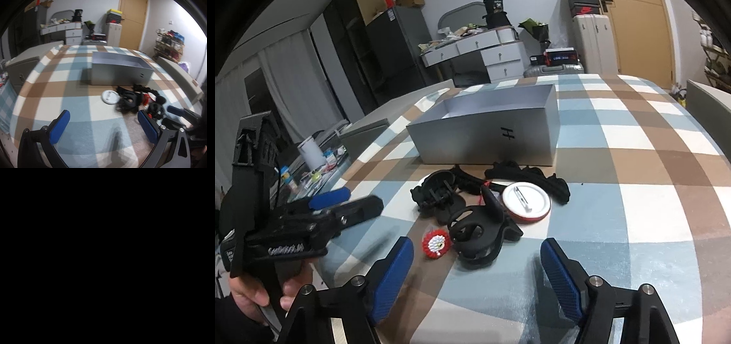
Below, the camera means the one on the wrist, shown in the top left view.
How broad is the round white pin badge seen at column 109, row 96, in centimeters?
About 4.4 centimeters.
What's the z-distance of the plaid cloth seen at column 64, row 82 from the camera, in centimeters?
About 20.7 centimeters.
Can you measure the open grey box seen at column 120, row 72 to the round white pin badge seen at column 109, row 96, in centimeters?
About 6.6 centimeters.
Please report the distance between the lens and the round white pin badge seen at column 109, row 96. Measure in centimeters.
About 18.6 centimeters.
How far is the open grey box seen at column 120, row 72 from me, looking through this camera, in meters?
About 0.194 meters.
